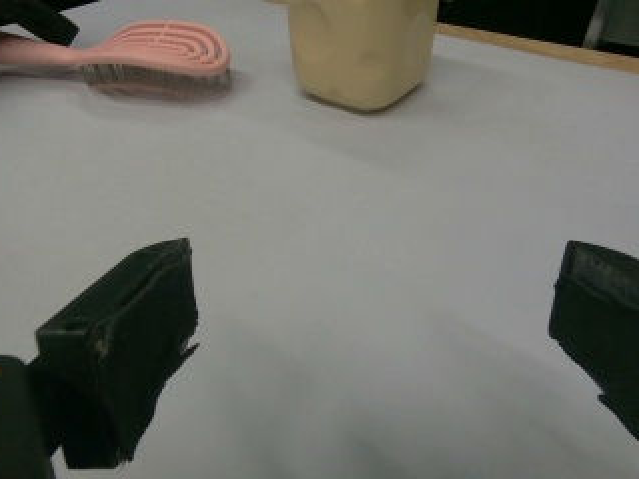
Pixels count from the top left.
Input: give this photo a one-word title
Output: tabletop
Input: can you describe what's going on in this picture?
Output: a pale tabletop is seen from between two dark, worn gripper fingers. a pink hairbrush lies bristles down at the top left, and a yellowish-beige container stands near the top middle, cut off by the edge of the photo. the space between the fingers is empty.
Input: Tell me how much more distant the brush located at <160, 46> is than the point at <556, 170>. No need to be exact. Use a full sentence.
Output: The brush located at <160, 46> is more remote from the camera than the point at <556, 170> by 8 centimeters.
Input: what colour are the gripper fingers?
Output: they're a very dark, nearly black green.
